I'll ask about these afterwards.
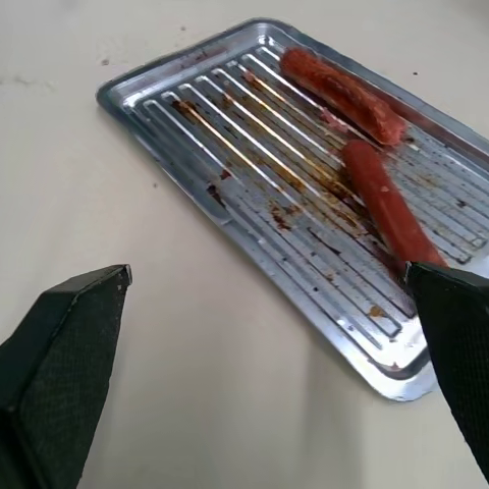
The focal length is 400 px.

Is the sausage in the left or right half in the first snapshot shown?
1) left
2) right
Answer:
2) right
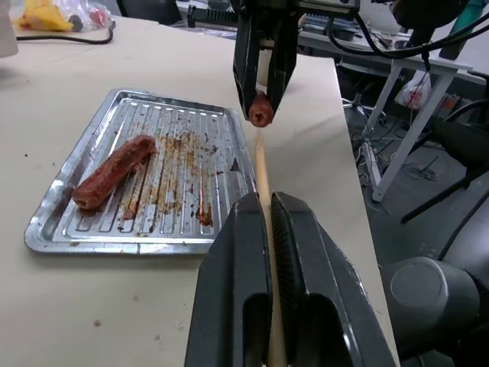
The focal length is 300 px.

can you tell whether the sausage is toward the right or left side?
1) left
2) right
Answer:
1) left
